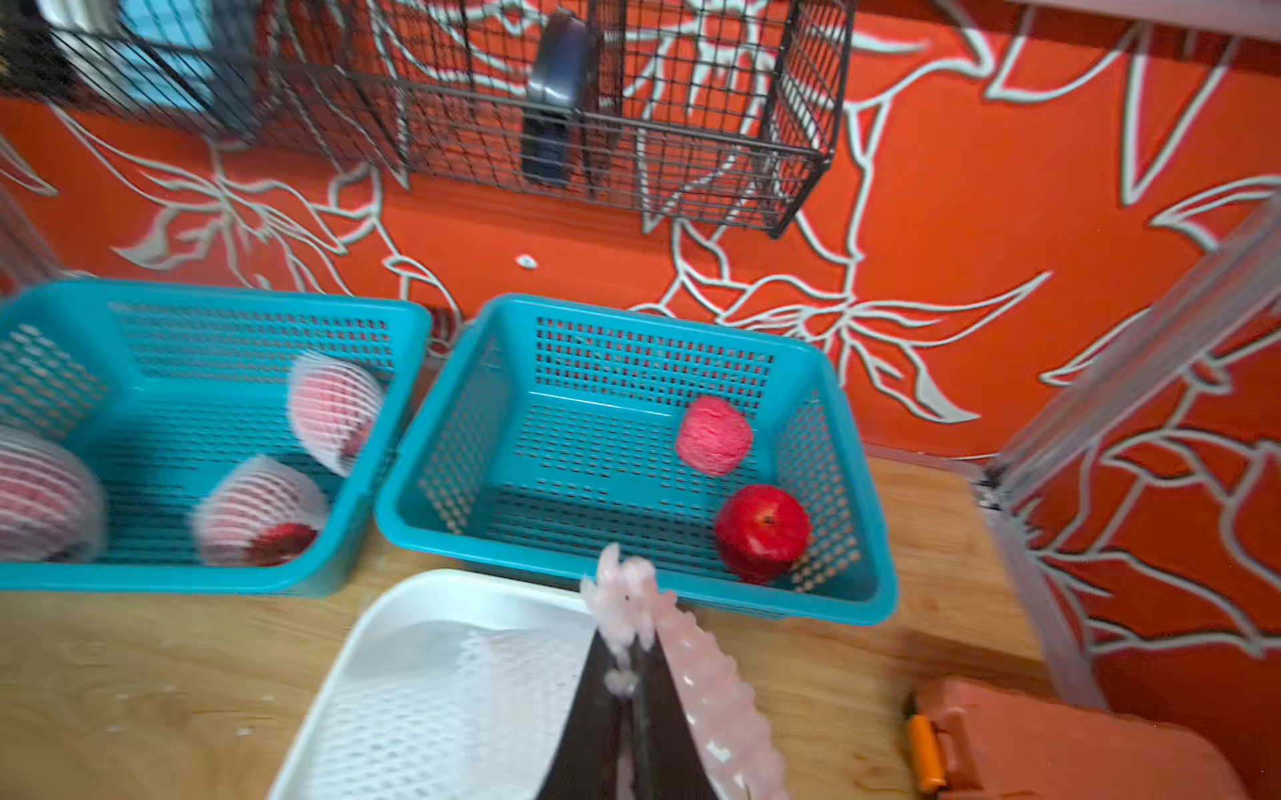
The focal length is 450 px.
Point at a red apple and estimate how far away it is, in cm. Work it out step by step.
Location: (762, 521)
Edge pixels: (728, 567), (792, 497)
Span in pixels = sqrt((792 - 728)^2 + (567 - 497)^2) = 95 px
Real span: about 7.7 cm
Depth = focal length * real span / span in pixels = 450 * 7.7 / 95 = 36.5 cm
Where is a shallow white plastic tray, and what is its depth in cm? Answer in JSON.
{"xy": [371, 729], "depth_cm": 25.2}
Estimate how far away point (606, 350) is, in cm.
48.3
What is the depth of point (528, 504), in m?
0.42
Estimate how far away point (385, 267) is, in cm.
50.1
